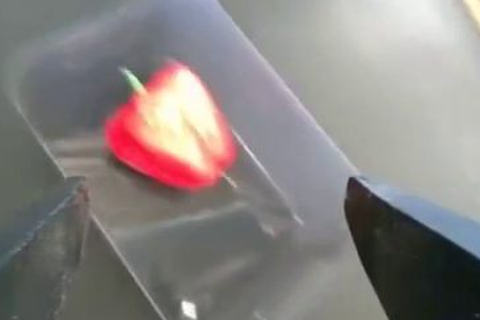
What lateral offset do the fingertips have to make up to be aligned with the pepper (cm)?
2.4 cm to the left
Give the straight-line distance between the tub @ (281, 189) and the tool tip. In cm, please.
22.2 cm
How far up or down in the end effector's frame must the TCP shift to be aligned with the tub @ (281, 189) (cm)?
9.9 cm down
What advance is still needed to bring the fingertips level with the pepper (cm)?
14.0 cm
